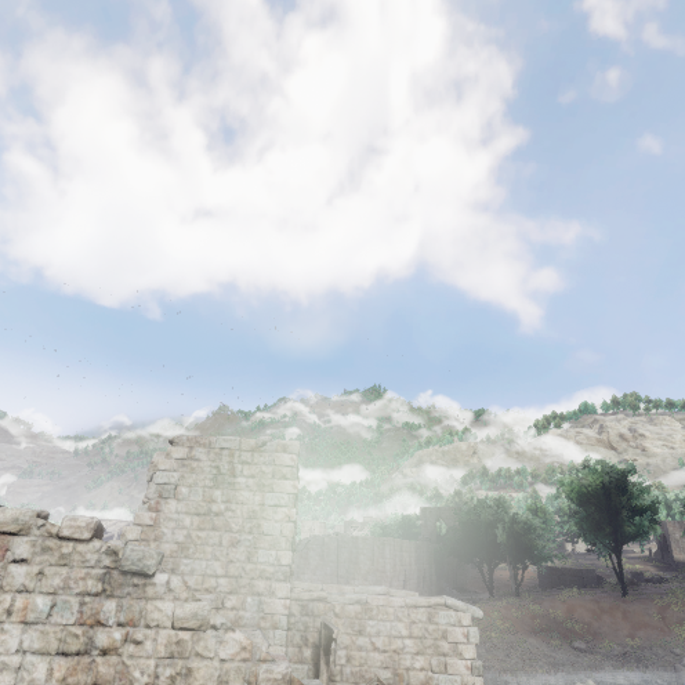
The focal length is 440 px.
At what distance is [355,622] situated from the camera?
520 inches

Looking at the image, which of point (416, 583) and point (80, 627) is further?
point (416, 583)

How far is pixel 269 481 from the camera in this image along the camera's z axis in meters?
13.7

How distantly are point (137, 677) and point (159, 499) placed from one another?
6277 millimetres

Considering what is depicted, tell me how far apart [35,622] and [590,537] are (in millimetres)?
46889

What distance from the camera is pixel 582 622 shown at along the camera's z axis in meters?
38.0

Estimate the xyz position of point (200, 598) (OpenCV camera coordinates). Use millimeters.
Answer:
(-2863, 5212, 8357)

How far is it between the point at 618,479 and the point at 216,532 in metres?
42.6

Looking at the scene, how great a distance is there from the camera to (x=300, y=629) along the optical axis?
12957 mm

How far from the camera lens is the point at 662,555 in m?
72.8

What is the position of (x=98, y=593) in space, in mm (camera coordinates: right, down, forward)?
(-4569, 4742, 7650)

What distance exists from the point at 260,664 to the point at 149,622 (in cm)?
223

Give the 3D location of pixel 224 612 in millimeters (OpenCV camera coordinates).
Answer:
(-3424, 7857, 11982)

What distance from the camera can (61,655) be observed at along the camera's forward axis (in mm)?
7119

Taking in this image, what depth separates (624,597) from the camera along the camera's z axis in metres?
40.1

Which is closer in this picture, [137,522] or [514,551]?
[137,522]

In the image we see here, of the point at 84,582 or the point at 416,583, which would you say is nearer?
the point at 84,582

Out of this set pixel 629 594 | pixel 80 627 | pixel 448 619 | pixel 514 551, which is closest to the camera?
pixel 80 627

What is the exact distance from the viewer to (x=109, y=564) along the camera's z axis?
7.90 metres

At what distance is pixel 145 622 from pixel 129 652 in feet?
1.72

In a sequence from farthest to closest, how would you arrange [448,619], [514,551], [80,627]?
[514,551] → [448,619] → [80,627]

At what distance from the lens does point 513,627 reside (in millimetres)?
37206

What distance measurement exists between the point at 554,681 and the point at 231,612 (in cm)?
2973
